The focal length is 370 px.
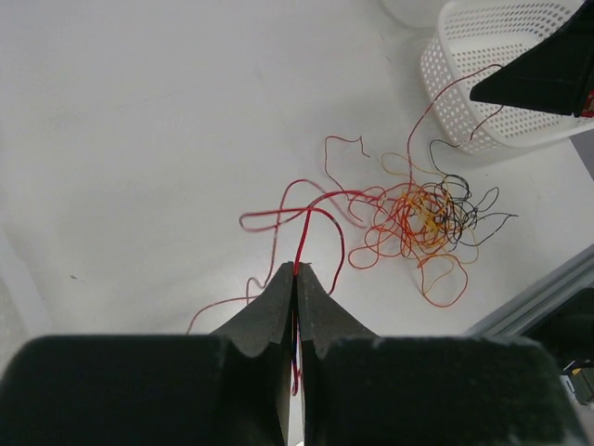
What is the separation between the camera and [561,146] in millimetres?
628

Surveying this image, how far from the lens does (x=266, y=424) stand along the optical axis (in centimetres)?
6.3

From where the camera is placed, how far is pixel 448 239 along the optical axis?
0.514 meters

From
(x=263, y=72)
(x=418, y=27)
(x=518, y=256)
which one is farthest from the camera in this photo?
(x=418, y=27)

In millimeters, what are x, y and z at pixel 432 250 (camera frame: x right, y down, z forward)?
(208, 26, 504)

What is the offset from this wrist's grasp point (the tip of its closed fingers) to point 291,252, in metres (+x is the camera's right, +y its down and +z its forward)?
(0.010, 0.009, 0.302)

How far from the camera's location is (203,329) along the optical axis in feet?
1.335

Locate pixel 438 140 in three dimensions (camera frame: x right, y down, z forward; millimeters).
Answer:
(236, -139, 548)

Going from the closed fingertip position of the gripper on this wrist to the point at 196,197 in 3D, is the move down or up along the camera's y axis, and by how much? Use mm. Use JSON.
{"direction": "up", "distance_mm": 58}

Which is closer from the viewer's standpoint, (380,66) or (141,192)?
(141,192)

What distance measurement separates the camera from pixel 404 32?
583mm

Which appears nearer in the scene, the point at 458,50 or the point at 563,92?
the point at 563,92

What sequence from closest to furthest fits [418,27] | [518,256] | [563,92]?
[563,92] → [518,256] → [418,27]

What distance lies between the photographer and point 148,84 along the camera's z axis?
451 millimetres

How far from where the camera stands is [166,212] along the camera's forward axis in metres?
0.423

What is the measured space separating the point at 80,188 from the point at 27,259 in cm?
9.0

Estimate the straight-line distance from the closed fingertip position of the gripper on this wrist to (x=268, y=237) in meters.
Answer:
0.300

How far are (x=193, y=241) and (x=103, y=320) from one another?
0.123 meters

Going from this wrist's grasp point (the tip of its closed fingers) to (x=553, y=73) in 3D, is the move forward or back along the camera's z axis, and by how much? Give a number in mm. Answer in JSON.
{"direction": "forward", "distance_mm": 120}

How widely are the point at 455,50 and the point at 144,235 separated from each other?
1.895 ft

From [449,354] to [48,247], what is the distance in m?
0.439

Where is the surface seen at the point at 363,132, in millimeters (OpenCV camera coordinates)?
(112, -142, 517)

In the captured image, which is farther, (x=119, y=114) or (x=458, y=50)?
(x=458, y=50)

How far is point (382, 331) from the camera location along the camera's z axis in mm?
461

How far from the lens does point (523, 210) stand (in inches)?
22.36

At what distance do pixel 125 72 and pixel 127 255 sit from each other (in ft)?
0.748

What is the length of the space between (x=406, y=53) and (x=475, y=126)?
7.04 inches
